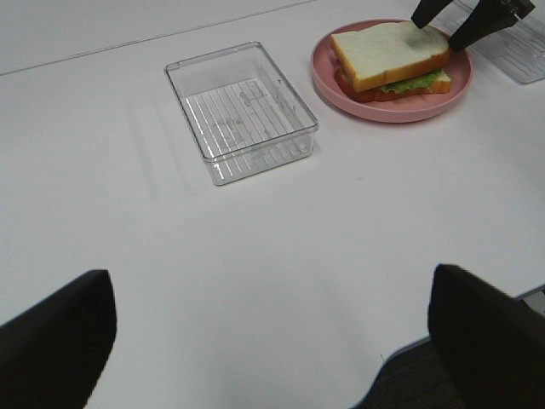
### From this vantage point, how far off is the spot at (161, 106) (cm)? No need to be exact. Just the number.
57

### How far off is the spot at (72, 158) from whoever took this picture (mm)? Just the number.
507

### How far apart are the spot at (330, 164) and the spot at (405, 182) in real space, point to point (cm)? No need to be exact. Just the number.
8

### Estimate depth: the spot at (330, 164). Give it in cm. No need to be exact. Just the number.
48

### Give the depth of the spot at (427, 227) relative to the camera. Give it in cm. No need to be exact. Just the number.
42

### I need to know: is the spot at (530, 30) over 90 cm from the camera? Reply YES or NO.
NO

